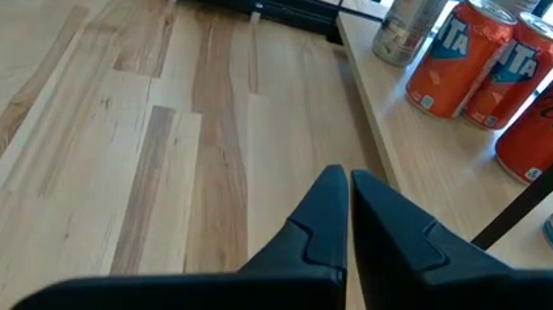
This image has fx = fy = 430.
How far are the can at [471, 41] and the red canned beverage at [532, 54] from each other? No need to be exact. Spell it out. Seven centimetres.
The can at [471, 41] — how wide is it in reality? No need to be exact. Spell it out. Six centimetres.
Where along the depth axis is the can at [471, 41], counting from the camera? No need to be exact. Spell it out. Forty centimetres.
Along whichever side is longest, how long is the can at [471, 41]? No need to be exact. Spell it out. Twelve centimetres.
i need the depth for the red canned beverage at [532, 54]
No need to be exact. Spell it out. Forty-two centimetres.
